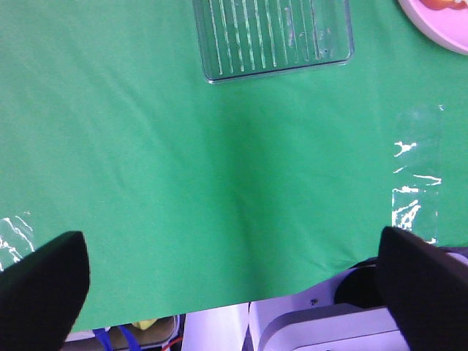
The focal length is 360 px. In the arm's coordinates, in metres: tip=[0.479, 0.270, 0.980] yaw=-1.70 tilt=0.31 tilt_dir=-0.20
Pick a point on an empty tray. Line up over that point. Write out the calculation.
Empty tray: at (275, 37)
Going straight down, the gripper lands at: (221, 177)
Error right in the image ≈ 0.052 m
Error up in the image ≈ 0.143 m
Image right, in the arm's axes = (cos(yaw), sin(yaw)) = (cos(-1.70), sin(-1.70)) = (-0.129, -0.992)
Image up, in the arm's axes = (-sin(yaw), cos(yaw)) = (0.992, -0.129)
Move = error right * image right + error up * image up = 0.052 * (-0.129, -0.992) + 0.143 * (0.992, -0.129) = (0.135, -0.070) m
New position = tip + move = (0.479, 0.270) + (0.135, -0.070) = (0.614, 0.200) m
Length of the move = sqrt(0.135^2 + (-0.070)^2) = 0.152 m
Already lined up (within 0.02 m)? 0.152 >= 0.02, so no
